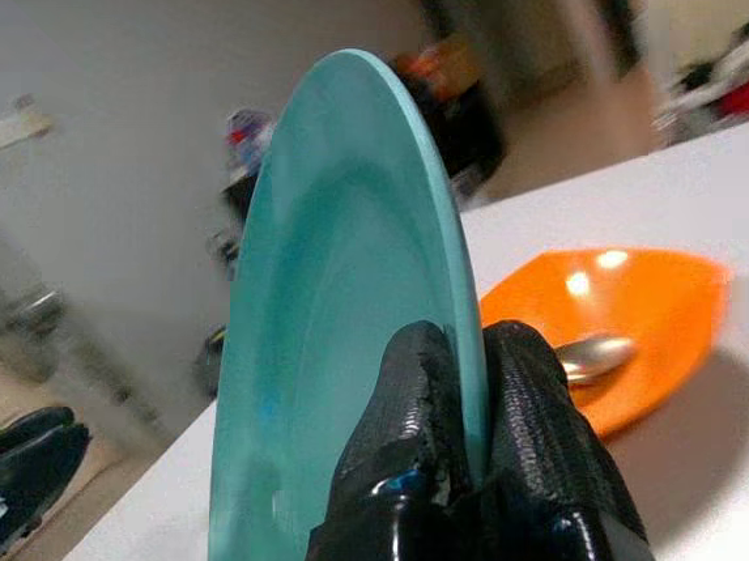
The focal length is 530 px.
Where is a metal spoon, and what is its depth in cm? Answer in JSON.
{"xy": [592, 355], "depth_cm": 33.1}
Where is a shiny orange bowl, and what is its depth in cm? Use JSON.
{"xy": [615, 322], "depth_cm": 35.1}
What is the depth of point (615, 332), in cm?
34.8
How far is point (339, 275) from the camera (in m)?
0.177
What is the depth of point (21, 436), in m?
0.254
